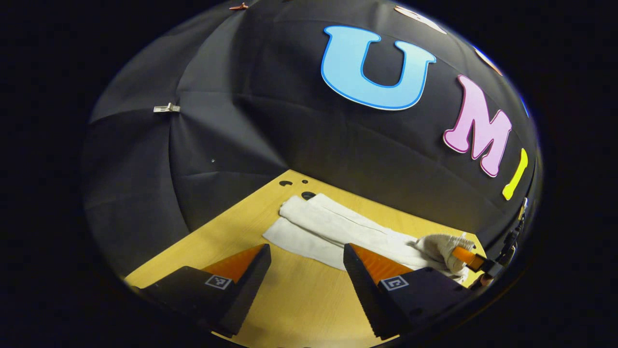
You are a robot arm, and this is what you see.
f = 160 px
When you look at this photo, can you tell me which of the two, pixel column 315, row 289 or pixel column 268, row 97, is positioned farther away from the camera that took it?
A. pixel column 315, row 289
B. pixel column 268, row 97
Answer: B. pixel column 268, row 97
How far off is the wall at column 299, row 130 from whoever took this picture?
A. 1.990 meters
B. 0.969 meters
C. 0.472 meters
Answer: C. 0.472 meters
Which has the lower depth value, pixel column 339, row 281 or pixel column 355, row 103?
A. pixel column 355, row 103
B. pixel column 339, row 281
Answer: B. pixel column 339, row 281
